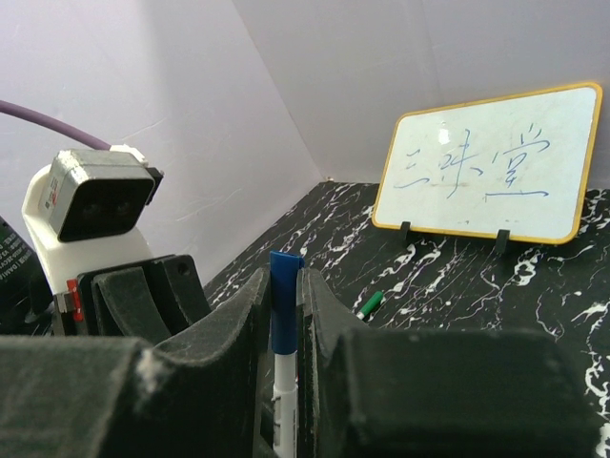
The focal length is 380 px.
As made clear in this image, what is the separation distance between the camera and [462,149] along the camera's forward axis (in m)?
0.560

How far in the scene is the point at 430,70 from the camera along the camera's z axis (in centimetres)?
60.3

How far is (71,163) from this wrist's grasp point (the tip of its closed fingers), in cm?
11.0

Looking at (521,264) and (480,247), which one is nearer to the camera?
(521,264)

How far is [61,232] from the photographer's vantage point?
0.175 meters

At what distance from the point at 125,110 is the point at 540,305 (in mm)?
735

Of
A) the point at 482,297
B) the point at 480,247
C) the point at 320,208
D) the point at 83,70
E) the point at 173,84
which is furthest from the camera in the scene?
the point at 320,208

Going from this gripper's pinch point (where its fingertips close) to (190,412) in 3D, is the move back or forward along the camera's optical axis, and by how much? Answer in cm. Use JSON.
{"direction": "back", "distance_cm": 10.7}

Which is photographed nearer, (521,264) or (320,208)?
(521,264)

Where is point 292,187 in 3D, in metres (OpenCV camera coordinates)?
(-0.034, -0.114, 0.949)

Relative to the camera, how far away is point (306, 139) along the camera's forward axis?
0.940m

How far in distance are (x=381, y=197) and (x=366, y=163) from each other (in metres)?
0.219

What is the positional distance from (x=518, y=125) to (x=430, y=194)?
0.148m

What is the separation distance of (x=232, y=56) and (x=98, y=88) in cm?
28.3

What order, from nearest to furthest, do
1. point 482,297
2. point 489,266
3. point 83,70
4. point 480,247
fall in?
point 482,297
point 489,266
point 480,247
point 83,70

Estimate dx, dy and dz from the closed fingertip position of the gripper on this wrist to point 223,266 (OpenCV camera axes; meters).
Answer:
(-0.175, 0.059, 0.690)

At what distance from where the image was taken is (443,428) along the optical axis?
0.029 metres

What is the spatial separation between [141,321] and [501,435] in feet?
0.566

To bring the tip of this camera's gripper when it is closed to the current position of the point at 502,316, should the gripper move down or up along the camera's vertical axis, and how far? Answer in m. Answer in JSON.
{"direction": "down", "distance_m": 0.077}

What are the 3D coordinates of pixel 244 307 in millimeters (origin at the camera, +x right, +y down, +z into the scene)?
(-16, 19, 97)

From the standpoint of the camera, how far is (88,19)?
0.647 metres

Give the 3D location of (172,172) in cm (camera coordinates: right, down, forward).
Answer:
(-27.4, -12.3, 76.7)

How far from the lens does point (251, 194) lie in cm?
88.2

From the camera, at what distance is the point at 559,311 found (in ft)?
1.286

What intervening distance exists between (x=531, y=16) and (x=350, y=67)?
12.43 inches

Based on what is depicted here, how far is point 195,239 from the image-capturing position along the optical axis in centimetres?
81.5

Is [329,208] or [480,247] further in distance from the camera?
[329,208]
